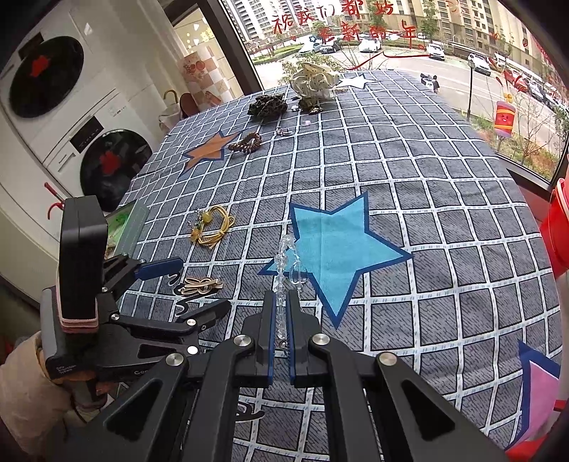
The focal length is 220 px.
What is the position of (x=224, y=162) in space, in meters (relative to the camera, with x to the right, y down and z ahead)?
(-0.092, -0.136, 0.345)

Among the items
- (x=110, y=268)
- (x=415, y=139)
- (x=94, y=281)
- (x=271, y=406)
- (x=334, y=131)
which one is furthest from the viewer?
(x=334, y=131)

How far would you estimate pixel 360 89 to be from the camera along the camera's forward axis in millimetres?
372

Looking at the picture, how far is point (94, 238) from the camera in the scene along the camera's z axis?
0.081 metres

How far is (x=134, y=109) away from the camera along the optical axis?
922 mm

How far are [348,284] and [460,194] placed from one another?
16.4cm

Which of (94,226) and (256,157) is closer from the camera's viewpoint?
(94,226)

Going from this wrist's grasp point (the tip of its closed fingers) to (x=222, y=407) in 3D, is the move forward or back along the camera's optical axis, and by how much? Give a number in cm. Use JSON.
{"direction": "back", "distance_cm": 8.3}

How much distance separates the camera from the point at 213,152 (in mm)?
383

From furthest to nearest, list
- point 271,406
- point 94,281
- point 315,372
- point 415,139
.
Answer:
point 415,139 → point 271,406 → point 94,281 → point 315,372

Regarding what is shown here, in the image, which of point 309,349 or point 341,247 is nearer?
point 309,349

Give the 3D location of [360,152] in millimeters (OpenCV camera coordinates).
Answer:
(107, -117, 254)

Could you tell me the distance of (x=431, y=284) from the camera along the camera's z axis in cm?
14.4

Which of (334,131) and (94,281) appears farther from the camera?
(334,131)

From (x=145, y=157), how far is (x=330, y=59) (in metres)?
4.350

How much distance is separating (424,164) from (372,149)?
72 mm

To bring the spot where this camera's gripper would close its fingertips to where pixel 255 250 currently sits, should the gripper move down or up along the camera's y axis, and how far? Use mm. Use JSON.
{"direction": "up", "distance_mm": 28}

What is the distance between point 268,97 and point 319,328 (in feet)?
1.434

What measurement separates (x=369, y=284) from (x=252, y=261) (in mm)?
113

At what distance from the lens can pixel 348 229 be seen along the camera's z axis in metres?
0.199

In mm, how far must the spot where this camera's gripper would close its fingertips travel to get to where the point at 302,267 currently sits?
69

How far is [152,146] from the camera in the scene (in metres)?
1.107

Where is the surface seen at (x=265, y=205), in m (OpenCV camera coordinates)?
(-0.015, -0.044, 0.254)

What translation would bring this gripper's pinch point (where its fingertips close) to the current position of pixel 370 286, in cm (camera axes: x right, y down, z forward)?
(7.4, -0.1, 3.4)

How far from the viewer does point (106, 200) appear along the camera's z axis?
0.966 m

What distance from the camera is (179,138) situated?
54.3 cm

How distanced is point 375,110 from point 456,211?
0.245 metres
